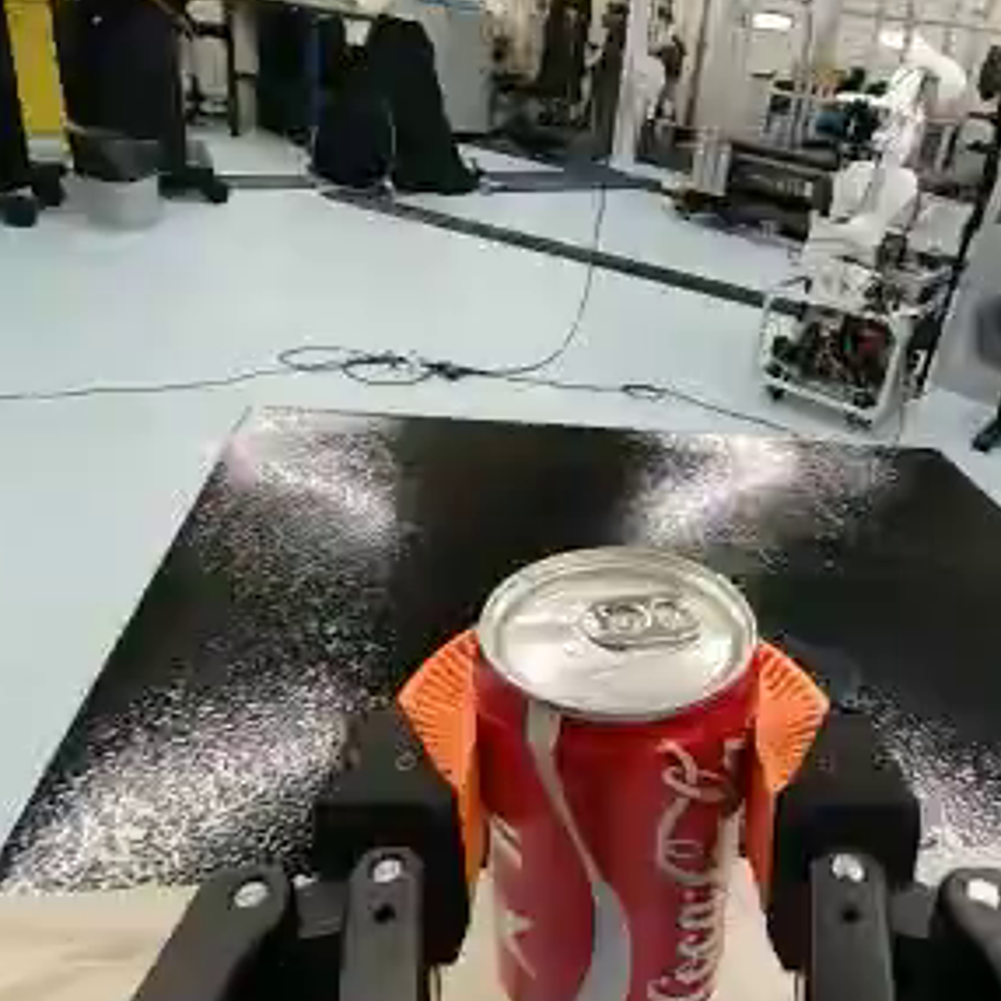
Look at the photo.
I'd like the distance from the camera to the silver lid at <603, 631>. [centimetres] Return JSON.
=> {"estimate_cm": 18.0}
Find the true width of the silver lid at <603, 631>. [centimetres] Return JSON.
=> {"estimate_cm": 5.8}
